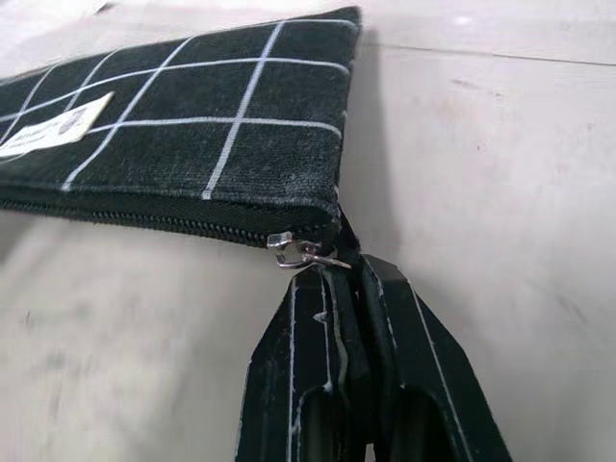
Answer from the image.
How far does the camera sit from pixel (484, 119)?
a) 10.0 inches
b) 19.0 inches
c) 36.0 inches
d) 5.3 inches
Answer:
d
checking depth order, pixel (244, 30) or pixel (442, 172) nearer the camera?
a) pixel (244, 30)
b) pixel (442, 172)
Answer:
b
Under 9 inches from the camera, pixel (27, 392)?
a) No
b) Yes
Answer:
b
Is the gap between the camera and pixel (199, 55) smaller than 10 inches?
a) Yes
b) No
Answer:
a
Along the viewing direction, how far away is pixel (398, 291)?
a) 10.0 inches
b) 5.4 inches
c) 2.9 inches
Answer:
c
